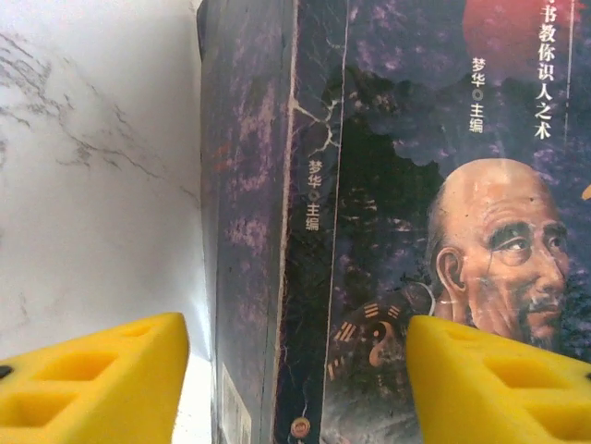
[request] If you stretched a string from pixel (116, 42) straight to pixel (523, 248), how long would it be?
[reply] ~7.4 inches
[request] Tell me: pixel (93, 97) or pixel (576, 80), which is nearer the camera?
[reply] pixel (576, 80)
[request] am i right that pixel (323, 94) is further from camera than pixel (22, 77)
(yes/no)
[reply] no
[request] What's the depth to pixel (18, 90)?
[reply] ~5.3 inches
